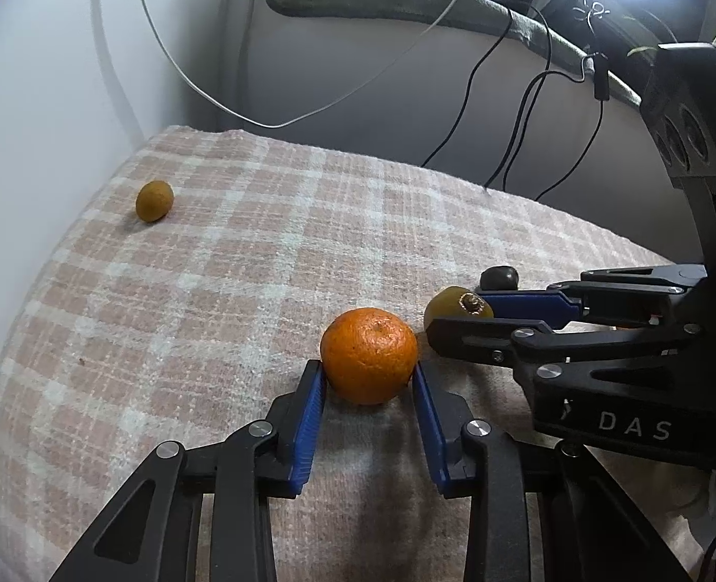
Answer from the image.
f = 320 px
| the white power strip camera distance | Can't see any white power strip. |
| the spot at pixel [428, 117] depth (from camera) | 35.6 centimeters. |
| nearest pick (the checked cloth at pixel [222, 306], the spot at pixel [223, 139]) | The checked cloth at pixel [222, 306]. |
| sensor-to-orange distance | 10.9 centimeters. |
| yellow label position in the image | No yellow label visible. |
